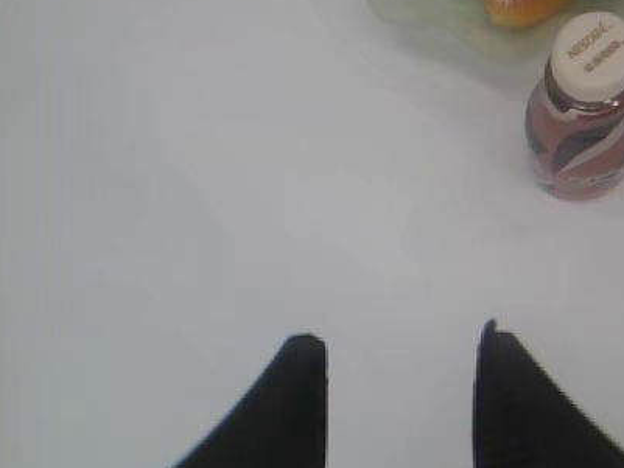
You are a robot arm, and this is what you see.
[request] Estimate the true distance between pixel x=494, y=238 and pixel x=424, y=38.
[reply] approximately 0.133 meters
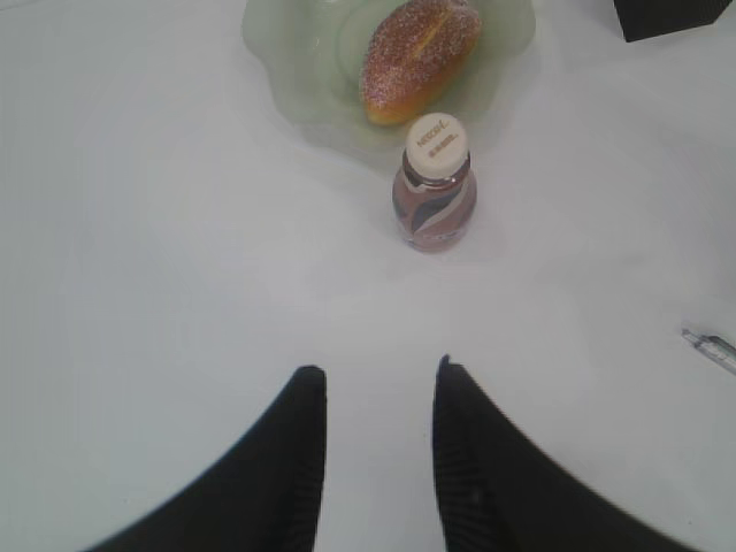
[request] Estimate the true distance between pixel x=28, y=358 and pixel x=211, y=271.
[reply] approximately 0.165 meters
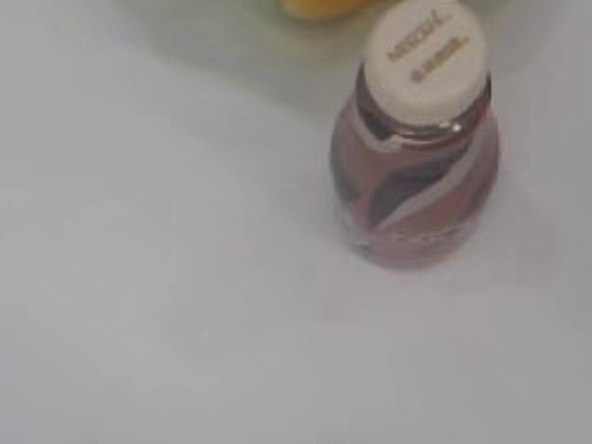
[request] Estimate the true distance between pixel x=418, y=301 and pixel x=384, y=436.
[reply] approximately 0.055 meters
